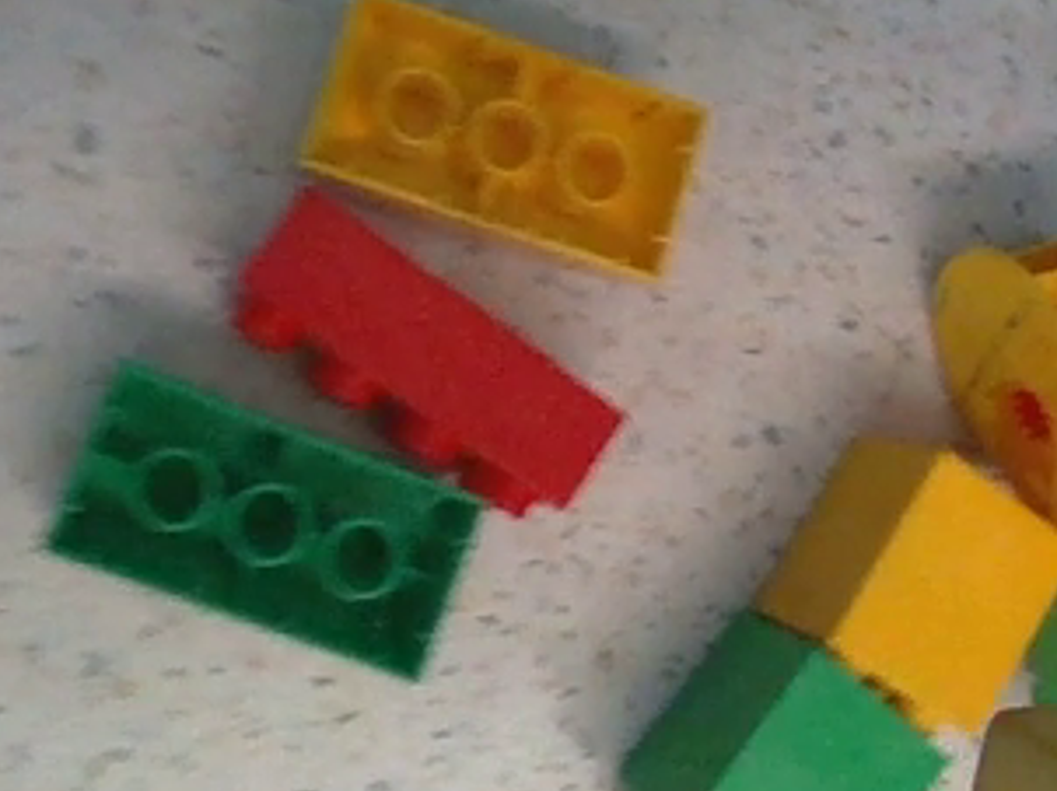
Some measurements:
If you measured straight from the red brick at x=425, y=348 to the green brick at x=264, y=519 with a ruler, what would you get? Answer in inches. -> around 1.5 inches
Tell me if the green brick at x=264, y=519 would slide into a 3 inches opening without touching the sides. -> yes
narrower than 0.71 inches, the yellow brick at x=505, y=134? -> no
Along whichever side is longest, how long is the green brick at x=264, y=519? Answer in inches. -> around 2.5 inches
